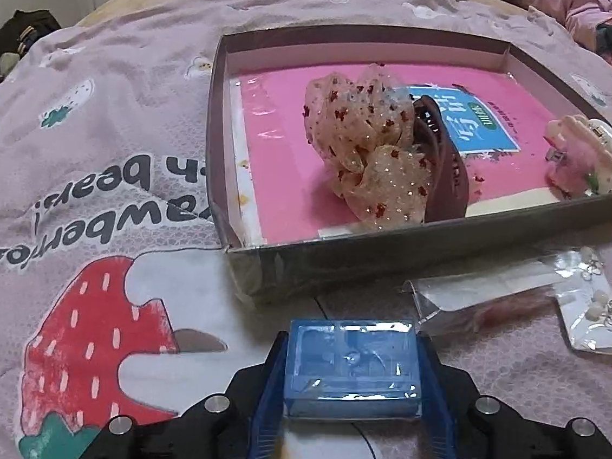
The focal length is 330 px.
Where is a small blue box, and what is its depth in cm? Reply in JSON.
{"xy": [346, 369], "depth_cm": 9.7}
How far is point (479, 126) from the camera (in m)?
0.223
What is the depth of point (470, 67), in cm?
29.5
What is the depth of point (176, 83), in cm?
21.4
